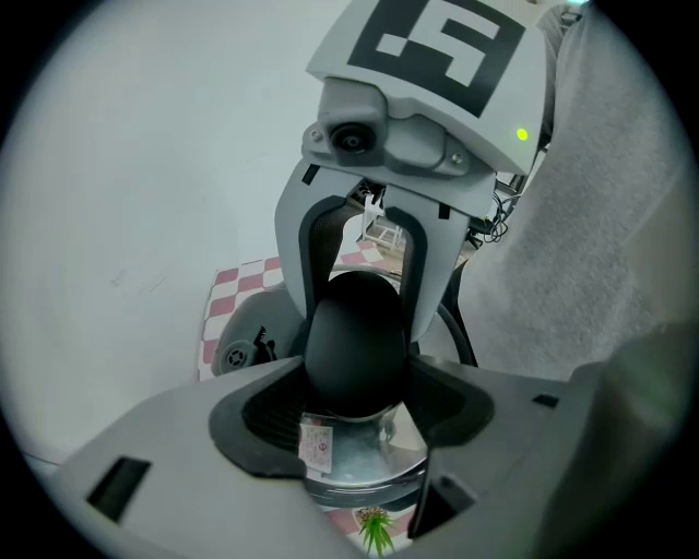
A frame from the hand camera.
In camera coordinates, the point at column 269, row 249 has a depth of 70.2 centimeters.
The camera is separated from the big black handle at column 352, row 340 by 8.6 centimeters.
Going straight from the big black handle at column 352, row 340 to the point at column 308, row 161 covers 11.4 centimeters.
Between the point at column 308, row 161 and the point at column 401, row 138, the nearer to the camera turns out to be the point at column 401, row 138.
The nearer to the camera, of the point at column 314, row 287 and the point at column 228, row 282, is the point at column 314, row 287.
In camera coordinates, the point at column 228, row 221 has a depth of 47.5 centimeters.
